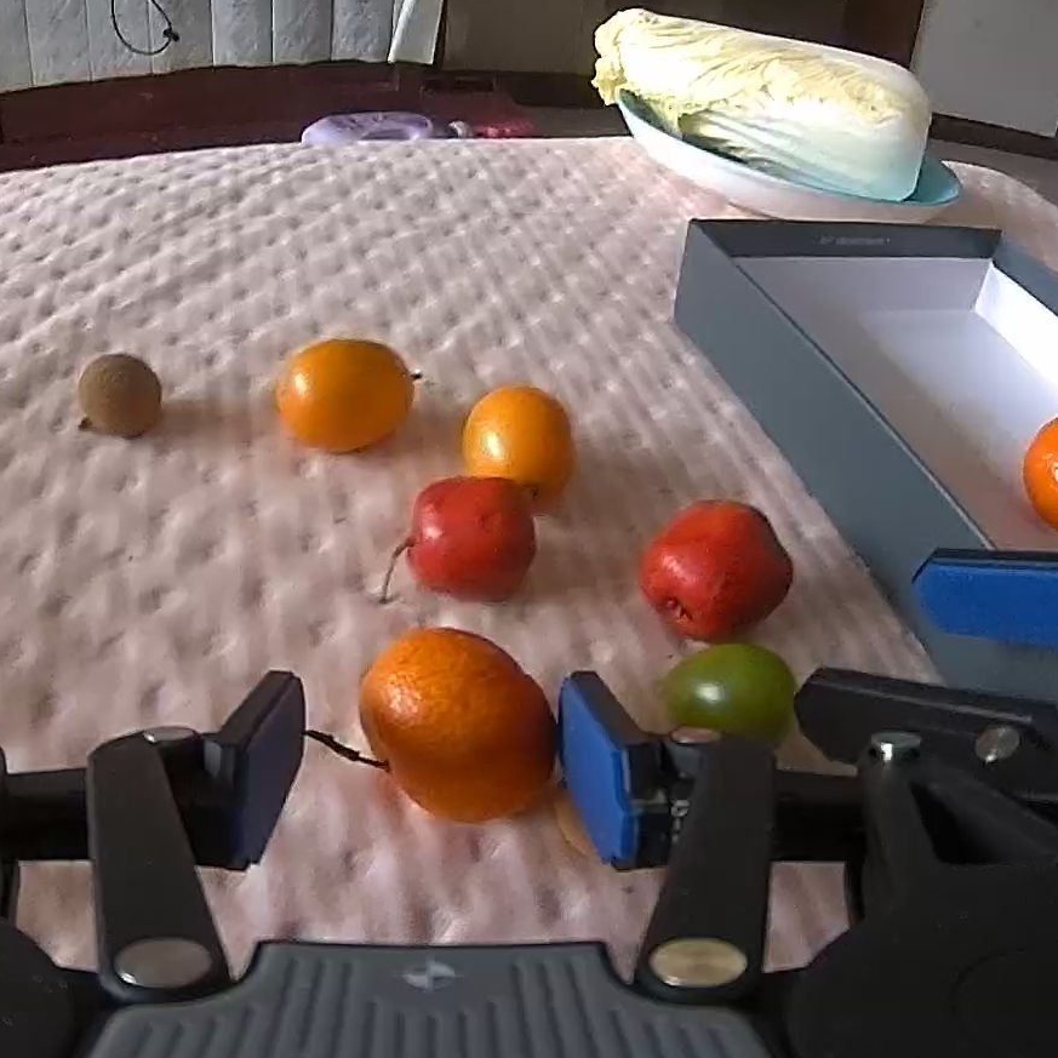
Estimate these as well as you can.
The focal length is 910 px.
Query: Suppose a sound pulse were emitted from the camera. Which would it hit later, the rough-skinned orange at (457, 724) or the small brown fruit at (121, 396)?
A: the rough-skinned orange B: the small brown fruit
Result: B
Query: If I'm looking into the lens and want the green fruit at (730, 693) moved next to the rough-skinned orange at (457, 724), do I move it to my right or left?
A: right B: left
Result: A
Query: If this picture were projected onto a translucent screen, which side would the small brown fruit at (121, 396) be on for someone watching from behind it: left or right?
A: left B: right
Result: B
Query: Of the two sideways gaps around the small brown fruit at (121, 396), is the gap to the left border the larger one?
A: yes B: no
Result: B
